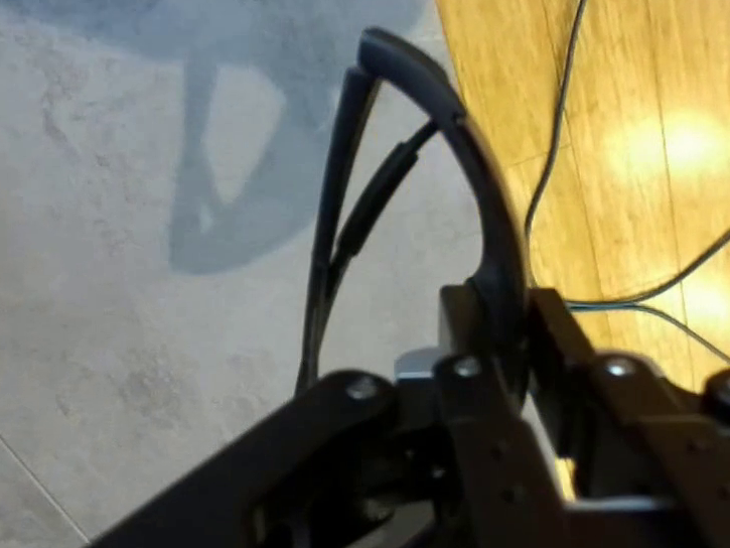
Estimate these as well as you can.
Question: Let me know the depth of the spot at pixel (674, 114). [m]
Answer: 1.145 m

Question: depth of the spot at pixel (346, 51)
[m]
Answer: 0.240 m

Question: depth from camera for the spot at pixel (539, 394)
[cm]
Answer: 15.6 cm

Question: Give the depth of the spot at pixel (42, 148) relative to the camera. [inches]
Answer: 9.7 in

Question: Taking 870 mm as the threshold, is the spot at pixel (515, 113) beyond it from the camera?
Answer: yes

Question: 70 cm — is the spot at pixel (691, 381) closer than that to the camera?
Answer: no

